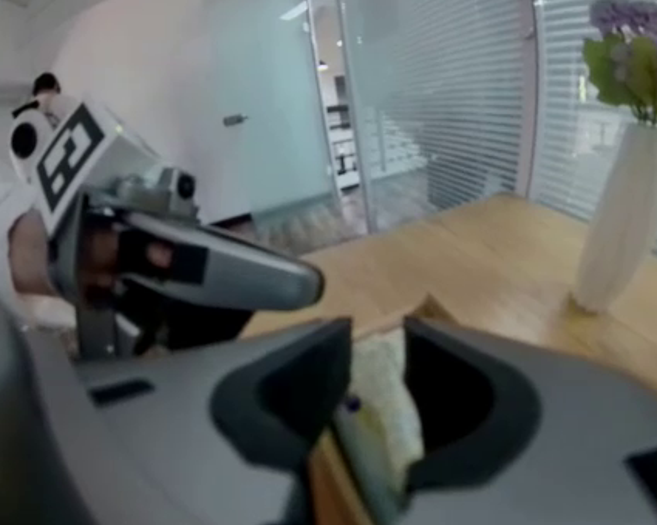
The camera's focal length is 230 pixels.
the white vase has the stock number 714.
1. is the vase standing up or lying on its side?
it's standing upright on the table.
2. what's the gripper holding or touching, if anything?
something pale and soft-looking
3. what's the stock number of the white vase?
714
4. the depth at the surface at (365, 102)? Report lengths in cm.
96.7
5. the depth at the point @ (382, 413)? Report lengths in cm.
11.2
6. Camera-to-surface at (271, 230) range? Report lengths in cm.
219.3
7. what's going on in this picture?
a gripper's black-tipped jaws are around a pale item at a wooden table, with another hand-held gripper to the left and a glass-walled room behind.
